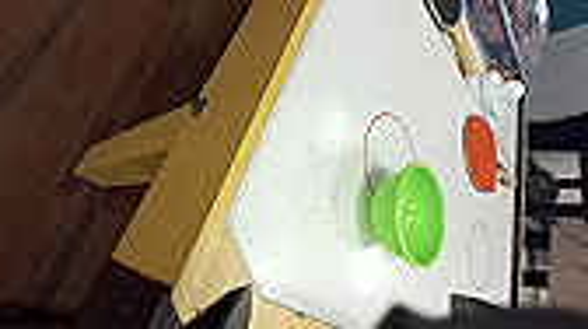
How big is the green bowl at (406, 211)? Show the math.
Physical size ≈ 9.3 cm
Edge pixels: (406, 166), (406, 260)
Size in pixels = 260 - 166 = 94 px
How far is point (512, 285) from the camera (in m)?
0.681
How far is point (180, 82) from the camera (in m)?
1.054
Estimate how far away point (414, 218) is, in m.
0.376
